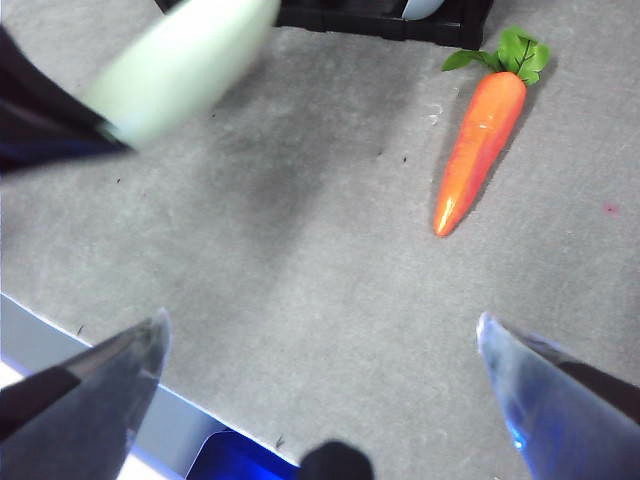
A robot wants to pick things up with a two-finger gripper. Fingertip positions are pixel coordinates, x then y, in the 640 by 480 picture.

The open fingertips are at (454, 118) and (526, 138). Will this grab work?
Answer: Yes

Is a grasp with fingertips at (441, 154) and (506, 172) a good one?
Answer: Yes

